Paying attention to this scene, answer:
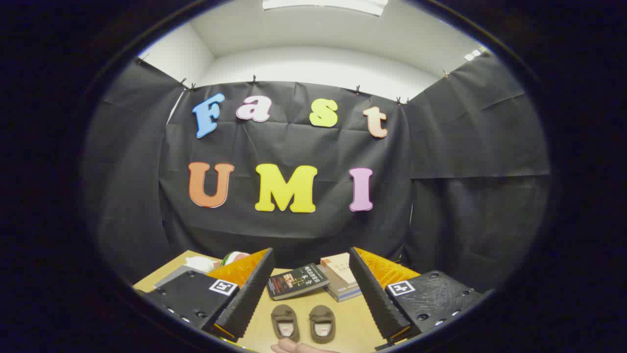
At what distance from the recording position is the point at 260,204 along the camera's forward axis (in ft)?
2.817

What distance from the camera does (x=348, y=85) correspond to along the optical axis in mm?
1035

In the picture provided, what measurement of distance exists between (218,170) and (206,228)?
435 mm

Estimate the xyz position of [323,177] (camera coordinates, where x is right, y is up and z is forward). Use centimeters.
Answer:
(3.0, 1.5, 94.2)

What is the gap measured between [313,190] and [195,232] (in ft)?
2.864

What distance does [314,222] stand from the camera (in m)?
0.896

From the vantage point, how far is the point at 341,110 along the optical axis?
3.313 ft

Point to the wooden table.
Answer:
[352, 319]

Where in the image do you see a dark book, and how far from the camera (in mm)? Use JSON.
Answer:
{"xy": [297, 281], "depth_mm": 521}

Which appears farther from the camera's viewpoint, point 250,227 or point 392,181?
point 392,181

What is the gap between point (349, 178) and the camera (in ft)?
3.181

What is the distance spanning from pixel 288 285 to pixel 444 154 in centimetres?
115.2

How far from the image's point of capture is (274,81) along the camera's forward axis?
0.926m

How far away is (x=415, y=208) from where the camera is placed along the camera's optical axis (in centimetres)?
95.8

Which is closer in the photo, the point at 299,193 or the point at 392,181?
the point at 299,193

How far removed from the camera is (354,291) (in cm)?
45.5

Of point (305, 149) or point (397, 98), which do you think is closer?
point (305, 149)

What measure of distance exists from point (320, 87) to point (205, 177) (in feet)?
3.524

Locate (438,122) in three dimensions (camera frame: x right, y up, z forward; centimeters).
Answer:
(80.0, 43.6, 74.9)
